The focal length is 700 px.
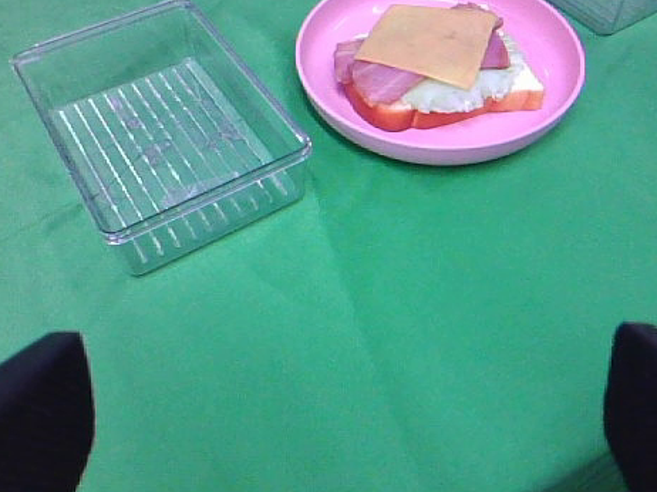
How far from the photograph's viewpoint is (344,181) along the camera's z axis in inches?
18.58

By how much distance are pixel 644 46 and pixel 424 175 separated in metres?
0.233

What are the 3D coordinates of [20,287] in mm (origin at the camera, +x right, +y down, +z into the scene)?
(-183, 24, 428)

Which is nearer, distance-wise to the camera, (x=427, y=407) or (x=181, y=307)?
(x=427, y=407)

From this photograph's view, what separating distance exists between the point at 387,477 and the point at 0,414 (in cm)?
28.8

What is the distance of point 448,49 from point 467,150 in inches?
3.52

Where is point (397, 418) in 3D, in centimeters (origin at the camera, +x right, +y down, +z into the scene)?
(3.6, 9.0, 37.5)

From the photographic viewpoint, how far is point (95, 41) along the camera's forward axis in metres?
0.503

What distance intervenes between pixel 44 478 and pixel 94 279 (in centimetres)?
33.9

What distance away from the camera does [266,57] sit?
551mm

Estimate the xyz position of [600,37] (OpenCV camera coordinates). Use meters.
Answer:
(0.222, -0.170, 0.559)

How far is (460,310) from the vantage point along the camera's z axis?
412 mm

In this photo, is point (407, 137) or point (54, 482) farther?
point (407, 137)

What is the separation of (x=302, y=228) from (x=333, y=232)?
0.80 inches

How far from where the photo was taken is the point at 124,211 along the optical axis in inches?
18.12

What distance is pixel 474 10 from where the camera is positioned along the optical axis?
0.525m

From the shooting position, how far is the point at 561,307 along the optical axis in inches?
16.20

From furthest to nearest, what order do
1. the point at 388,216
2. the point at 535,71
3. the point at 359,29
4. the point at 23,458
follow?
1. the point at 359,29
2. the point at 535,71
3. the point at 388,216
4. the point at 23,458

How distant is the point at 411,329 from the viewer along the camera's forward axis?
15.96 inches

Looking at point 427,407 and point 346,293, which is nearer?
point 427,407

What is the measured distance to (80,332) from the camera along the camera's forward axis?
0.410m

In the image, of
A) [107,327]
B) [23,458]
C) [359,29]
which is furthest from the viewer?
[359,29]

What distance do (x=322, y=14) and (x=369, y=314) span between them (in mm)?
256
